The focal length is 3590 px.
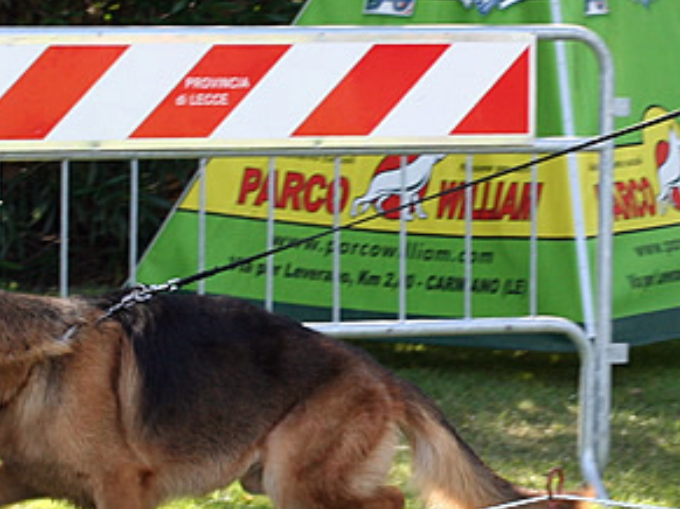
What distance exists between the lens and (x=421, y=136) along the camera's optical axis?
1118 cm

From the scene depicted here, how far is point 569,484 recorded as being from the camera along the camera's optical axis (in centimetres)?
1187

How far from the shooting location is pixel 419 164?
47.0 feet

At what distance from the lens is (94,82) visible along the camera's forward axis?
10.8 m

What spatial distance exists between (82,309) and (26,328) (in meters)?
0.32

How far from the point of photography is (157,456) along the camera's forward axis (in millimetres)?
9280

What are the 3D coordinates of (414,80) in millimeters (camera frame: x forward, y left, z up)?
(11181, -233, 542)

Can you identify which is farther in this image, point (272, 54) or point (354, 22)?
point (354, 22)

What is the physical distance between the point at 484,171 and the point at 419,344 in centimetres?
127

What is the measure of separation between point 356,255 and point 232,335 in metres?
5.03

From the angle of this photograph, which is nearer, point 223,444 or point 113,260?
point 223,444

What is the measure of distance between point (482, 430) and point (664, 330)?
1.28m

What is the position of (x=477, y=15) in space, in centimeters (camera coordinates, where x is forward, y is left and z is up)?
(1455, -56, 97)

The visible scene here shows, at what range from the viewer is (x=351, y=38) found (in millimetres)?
11042

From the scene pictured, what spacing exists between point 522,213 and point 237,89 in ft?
11.8

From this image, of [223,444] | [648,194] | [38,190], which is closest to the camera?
[223,444]

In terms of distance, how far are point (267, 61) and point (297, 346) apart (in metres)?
1.64

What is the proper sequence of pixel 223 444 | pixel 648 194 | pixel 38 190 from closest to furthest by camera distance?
pixel 223 444 → pixel 648 194 → pixel 38 190

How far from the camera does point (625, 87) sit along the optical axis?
14487 mm

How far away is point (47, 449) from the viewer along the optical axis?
9.17 meters

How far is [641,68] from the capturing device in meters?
14.6

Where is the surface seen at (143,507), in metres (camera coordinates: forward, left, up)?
(9.24, 0.50, -0.65)

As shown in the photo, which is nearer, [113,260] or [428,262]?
[428,262]
